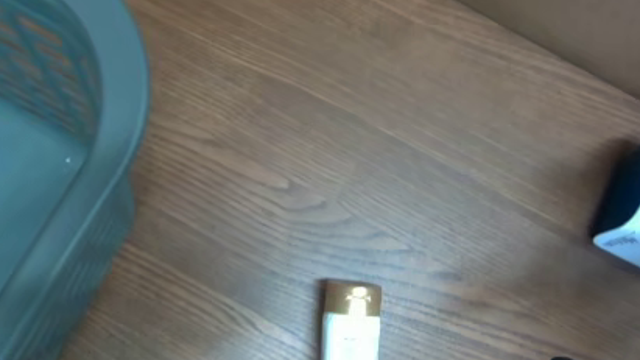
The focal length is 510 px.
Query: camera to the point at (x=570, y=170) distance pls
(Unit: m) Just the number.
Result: 0.53
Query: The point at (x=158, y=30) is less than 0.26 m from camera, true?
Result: no
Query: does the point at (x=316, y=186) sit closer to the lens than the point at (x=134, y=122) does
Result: no
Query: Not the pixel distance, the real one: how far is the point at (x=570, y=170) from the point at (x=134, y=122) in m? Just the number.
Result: 0.47
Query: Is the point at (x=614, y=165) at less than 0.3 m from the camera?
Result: no
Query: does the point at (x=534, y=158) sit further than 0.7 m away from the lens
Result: no
